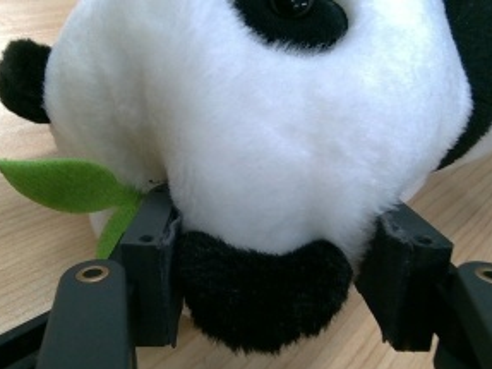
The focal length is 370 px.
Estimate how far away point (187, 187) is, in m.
0.083
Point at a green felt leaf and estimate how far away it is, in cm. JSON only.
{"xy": [67, 182], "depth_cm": 10.5}
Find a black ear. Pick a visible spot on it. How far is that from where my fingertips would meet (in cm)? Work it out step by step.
Where the fingertips would meet: pixel (262, 212), depth ~ 11.2 cm
Black ear: pixel (261, 297), depth ~ 7.9 cm
Forward = object depth - fingertip depth = 7.9 - 11.2 = -3.3 cm
Right of the fingertips ~ -0.3 cm
Down from the fingertips ~ 1.8 cm
Straight-line distance = sqrt(forward**2 + right**2 + down**2) = sqrt((-3.3)**2 + (-0.3)**2 + 1.8**2) = 3.8 cm
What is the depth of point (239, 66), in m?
0.081
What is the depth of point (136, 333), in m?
0.077
